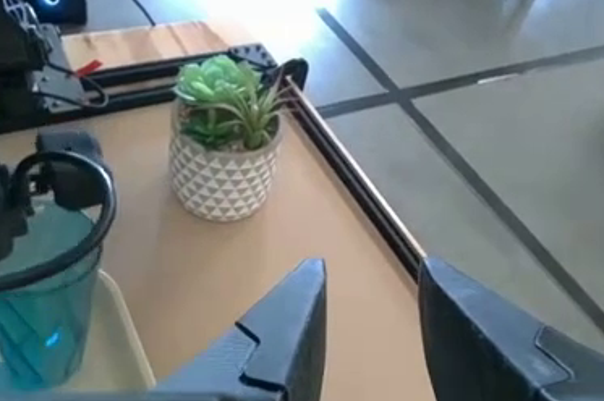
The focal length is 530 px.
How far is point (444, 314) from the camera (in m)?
0.09
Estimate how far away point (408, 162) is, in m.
2.32
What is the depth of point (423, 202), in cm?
217.8
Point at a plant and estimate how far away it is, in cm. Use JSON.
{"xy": [230, 113], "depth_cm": 60.4}
